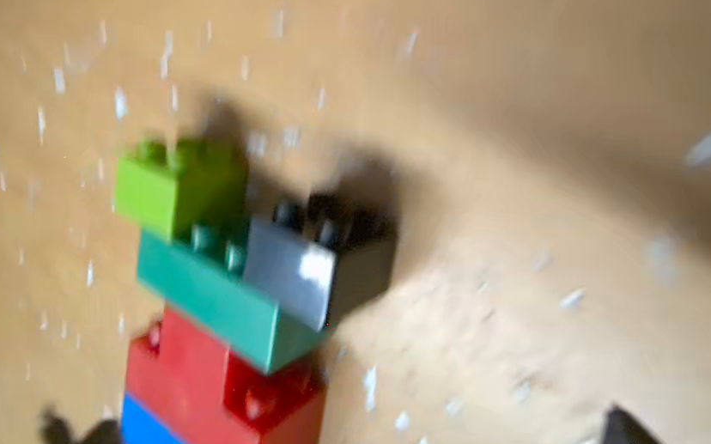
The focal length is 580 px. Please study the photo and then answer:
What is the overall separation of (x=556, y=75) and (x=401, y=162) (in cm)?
4.9

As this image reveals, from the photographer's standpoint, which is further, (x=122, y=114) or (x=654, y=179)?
(x=122, y=114)

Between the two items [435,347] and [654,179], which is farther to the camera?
[435,347]

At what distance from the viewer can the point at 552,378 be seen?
0.503 ft

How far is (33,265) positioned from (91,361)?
6.2cm

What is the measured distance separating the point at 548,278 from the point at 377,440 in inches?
3.04

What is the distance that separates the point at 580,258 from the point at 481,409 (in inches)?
1.96

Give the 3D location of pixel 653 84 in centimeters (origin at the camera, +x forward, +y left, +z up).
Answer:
(12.6, -6.6, 2.9)

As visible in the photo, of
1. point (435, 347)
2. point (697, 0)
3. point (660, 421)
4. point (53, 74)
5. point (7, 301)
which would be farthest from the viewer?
point (7, 301)

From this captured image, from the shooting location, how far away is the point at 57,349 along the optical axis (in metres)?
0.299

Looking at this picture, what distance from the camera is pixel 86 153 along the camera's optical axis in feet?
0.847

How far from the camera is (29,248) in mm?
303

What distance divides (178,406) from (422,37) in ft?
0.456

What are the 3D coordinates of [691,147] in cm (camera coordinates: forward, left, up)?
(12.4, -7.2, 1.6)

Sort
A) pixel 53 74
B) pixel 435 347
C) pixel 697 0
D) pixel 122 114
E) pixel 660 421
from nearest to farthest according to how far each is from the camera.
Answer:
1. pixel 697 0
2. pixel 660 421
3. pixel 435 347
4. pixel 122 114
5. pixel 53 74

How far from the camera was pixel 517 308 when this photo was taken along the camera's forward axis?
0.155 m

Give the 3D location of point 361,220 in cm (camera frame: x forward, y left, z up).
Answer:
(17.1, -0.2, 0.2)

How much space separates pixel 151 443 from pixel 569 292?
15.3 centimetres

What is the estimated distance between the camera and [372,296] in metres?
0.171

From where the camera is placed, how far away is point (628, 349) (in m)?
0.141

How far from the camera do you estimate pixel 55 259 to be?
0.946 ft

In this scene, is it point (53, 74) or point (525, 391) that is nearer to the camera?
point (525, 391)

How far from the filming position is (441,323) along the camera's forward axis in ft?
0.557
